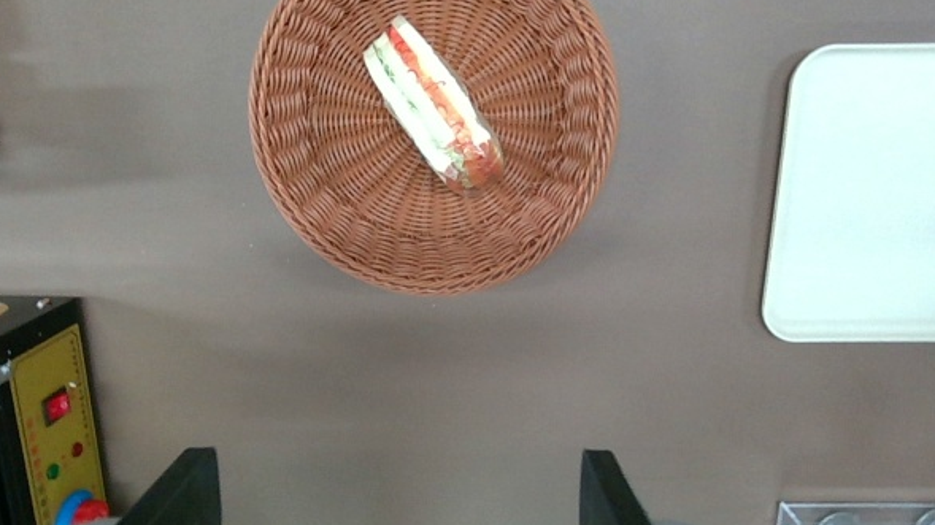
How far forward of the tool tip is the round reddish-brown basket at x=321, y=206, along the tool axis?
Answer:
Roughly 15.2 in.
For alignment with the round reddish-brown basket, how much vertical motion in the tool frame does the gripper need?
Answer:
1.5 in up.
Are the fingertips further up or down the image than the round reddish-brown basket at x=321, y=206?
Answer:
Down.
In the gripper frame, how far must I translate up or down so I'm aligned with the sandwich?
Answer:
4.6 in up.
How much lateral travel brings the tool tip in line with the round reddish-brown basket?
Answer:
3.9 in to the left.
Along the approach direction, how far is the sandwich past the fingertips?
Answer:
Roughly 12.1 in.
